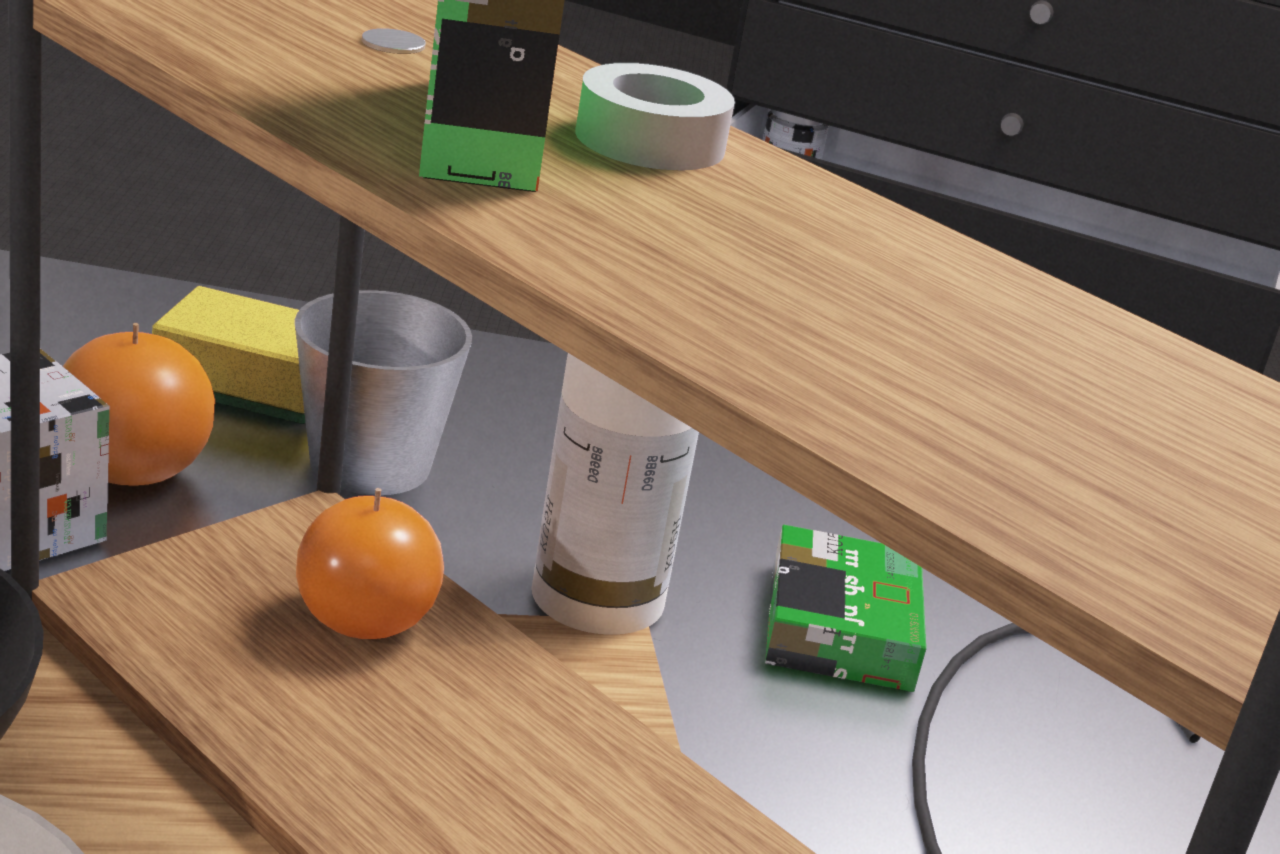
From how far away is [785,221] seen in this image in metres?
0.596

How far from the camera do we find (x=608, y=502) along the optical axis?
82.9 cm

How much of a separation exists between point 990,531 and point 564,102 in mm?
288

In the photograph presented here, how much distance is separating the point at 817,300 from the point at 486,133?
117 millimetres

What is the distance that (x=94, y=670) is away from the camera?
777 mm

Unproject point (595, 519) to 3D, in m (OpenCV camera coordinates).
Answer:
(-0.020, 0.042, 0.834)

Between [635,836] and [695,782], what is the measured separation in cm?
4.5

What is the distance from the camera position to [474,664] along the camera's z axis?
2.641 ft

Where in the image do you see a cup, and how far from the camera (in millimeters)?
[381,396], 904 millimeters

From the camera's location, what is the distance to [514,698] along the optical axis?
2.586 feet

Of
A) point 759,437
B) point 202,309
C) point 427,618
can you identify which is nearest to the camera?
point 759,437

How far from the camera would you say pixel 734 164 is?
0.636m

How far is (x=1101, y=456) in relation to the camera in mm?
484

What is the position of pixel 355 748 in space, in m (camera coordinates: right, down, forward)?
(-0.114, 0.129, 0.743)

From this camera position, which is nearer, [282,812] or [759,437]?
[759,437]

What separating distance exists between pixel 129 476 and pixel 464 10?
16.33 inches

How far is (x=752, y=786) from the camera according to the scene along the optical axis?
0.785 metres

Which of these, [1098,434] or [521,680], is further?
[521,680]

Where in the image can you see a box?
[846,609]
